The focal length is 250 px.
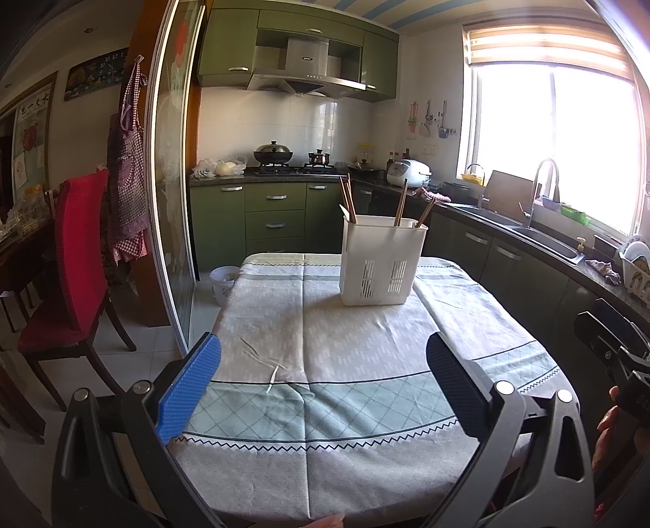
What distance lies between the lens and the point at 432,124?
1.704m

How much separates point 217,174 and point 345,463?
6.476ft

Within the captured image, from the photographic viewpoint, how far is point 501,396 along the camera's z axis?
57 millimetres

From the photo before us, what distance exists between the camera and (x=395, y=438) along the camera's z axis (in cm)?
22.2

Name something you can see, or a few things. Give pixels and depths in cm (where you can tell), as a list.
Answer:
- sliding glass door (171, 203)
- red chair (77, 260)
- cloth-covered table (333, 358): 34.0 cm
- white plastic utensil holder (381, 260): 42.3 cm
- small white bin (222, 282): 152.3 cm

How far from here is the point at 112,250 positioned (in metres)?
0.942

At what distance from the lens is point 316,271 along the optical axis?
1.916ft

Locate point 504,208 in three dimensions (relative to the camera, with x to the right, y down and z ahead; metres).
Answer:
(1.124, -0.354, 1.218)

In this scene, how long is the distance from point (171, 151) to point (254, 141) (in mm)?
1149

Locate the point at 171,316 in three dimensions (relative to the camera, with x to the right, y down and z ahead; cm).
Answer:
(-64.9, 21.6, 91.5)

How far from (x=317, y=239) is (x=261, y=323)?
1717 mm

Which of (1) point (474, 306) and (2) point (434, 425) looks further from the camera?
(1) point (474, 306)

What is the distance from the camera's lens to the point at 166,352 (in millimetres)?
1128

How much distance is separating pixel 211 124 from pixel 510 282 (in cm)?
241.9

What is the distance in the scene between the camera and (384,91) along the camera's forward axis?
184.6 centimetres

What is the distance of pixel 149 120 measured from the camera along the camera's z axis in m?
0.589

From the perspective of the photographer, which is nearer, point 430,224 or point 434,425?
point 434,425

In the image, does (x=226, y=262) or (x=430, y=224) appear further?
(x=226, y=262)
